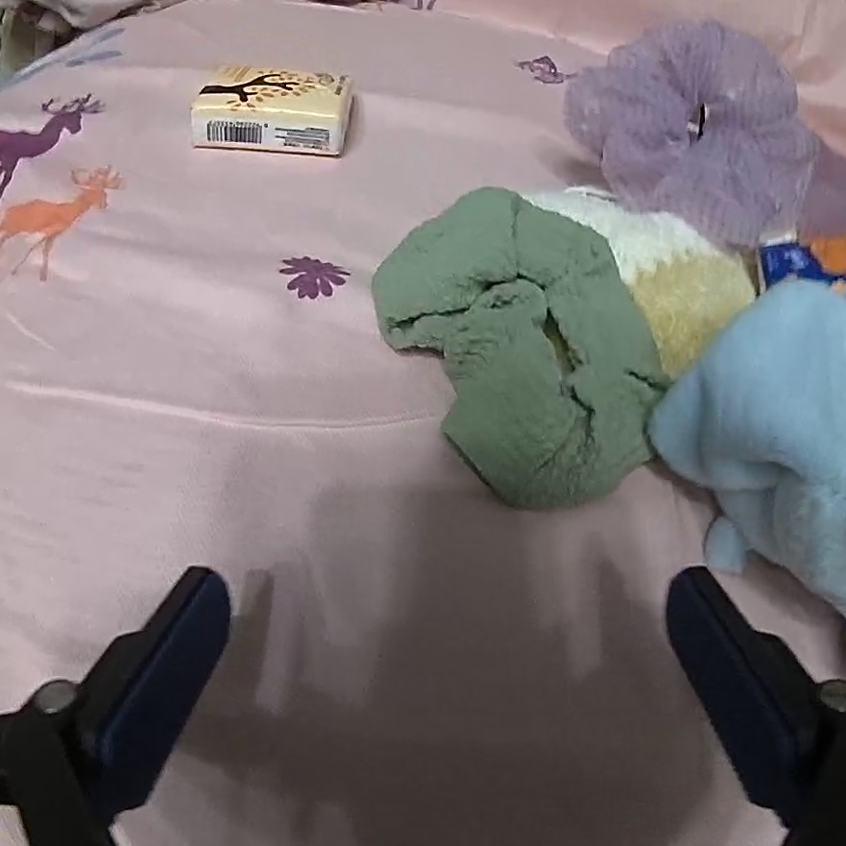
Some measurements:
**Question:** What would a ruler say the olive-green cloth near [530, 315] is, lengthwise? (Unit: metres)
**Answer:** From one end to the other, the olive-green cloth near [530, 315] is roughly 0.097 metres.

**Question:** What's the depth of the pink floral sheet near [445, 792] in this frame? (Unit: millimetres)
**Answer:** From where the picture was taken, the pink floral sheet near [445, 792] is about 113 millimetres away.

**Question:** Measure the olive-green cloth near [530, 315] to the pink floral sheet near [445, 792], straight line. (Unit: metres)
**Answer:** In the real scene, the olive-green cloth near [530, 315] and the pink floral sheet near [445, 792] are separated by 0.132 metres, point to point.

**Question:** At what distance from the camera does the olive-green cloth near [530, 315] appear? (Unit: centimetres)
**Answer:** The depth of the olive-green cloth near [530, 315] is 17.3 centimetres.

